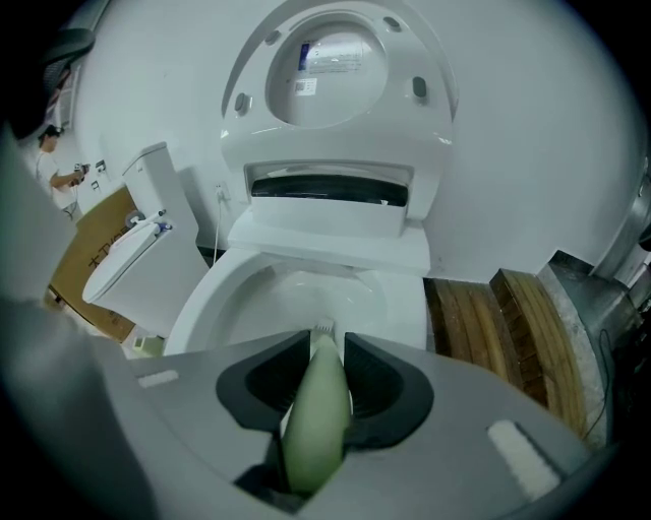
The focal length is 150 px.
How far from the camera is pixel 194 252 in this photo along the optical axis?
1.846ft

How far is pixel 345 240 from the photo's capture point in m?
0.261

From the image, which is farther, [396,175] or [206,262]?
[206,262]

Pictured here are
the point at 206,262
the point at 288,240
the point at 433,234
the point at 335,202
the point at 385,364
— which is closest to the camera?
the point at 385,364

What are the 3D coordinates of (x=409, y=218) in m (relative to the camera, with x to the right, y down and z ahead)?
(0.143, -0.070, 0.249)

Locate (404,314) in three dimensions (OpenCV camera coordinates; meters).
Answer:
(0.107, 0.080, 0.197)

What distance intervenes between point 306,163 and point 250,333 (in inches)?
14.37

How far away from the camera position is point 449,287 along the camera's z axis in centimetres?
56.1

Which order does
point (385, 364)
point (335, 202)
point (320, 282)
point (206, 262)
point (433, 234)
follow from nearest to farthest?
point (385, 364) → point (335, 202) → point (320, 282) → point (433, 234) → point (206, 262)

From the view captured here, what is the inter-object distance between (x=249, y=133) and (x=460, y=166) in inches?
20.68

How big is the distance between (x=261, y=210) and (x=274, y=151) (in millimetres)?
115

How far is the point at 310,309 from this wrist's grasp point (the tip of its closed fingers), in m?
0.280

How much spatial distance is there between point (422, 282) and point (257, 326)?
1.167 feet

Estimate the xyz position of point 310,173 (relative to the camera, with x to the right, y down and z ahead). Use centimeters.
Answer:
(-3.2, -15.4, 25.4)

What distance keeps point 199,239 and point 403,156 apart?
3.461ft

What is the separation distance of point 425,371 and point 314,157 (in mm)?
272

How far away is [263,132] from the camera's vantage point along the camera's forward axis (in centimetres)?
19.8

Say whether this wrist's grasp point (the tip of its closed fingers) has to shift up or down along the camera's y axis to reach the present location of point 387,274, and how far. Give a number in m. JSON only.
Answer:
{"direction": "up", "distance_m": 0.025}

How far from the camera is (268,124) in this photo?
0.625 ft

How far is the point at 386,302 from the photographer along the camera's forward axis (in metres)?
0.216

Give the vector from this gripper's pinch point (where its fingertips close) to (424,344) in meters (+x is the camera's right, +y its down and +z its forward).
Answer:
(0.129, 0.058, 0.055)

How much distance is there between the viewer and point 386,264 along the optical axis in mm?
241

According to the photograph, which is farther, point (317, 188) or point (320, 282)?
point (320, 282)

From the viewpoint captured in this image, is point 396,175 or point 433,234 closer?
point 396,175

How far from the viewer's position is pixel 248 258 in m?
0.289

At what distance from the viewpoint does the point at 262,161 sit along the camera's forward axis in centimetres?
23.4

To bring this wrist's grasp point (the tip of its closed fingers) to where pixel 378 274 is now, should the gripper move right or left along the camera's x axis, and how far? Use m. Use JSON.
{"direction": "right", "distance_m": 0.092}
